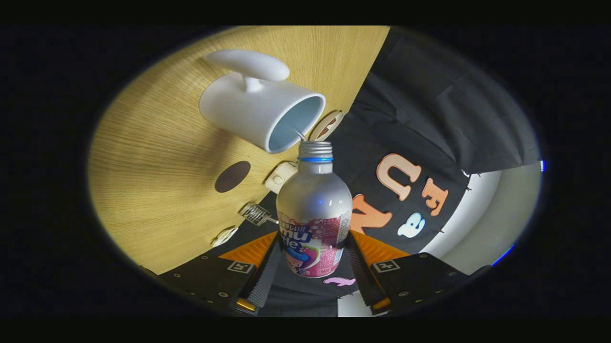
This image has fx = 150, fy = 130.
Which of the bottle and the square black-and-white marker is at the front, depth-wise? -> the square black-and-white marker
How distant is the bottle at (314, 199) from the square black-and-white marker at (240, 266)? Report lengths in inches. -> 2.8 inches
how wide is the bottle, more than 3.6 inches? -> no
